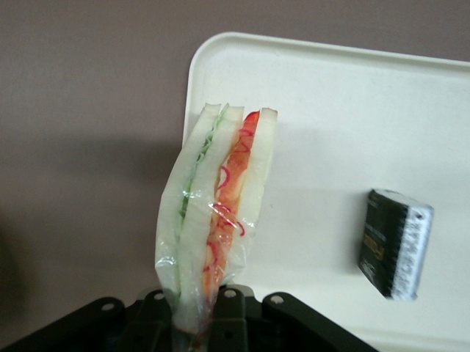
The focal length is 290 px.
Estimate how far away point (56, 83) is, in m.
0.248
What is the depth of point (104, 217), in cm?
26.8
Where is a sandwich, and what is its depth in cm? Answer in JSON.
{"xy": [220, 213], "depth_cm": 13.0}
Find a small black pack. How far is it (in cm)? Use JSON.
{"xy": [394, 244], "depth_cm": 20.9}
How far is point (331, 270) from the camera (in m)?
0.270
